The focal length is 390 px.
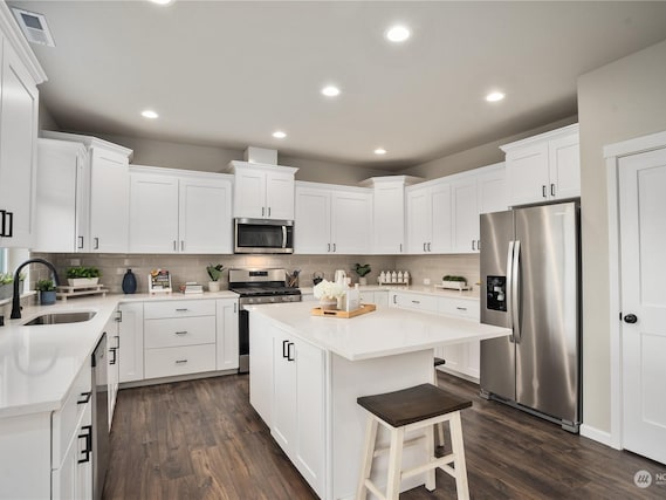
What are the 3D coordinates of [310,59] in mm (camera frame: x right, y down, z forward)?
(-149, -1302, 2669)

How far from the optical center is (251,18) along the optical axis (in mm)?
2233

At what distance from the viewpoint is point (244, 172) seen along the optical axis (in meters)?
4.63

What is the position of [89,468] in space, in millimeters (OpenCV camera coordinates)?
(-1049, 945, 1722)

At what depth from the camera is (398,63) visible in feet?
8.89

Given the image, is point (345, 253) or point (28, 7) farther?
point (345, 253)

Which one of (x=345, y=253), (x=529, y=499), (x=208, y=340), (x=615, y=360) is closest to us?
(x=529, y=499)

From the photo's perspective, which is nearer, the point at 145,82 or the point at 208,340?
the point at 145,82

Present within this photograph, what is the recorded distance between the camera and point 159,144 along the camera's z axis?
183 inches

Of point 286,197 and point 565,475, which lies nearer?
point 565,475

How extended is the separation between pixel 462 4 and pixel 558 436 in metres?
2.91

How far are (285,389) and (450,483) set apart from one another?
1108mm

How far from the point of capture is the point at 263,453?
2.58 m

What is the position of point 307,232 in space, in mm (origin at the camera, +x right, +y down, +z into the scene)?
(-330, -228, 5085)

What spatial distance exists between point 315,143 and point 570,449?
3.80 m

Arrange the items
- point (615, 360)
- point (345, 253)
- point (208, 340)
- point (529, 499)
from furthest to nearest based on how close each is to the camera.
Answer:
point (345, 253) → point (208, 340) → point (615, 360) → point (529, 499)

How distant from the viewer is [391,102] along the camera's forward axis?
338 cm

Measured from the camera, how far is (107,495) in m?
2.15

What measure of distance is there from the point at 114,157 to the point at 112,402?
7.57ft

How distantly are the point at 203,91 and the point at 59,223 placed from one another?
67.2 inches

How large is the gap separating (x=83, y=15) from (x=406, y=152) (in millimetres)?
3679

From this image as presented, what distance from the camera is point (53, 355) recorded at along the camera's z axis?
5.44 feet

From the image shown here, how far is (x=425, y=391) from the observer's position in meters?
2.02
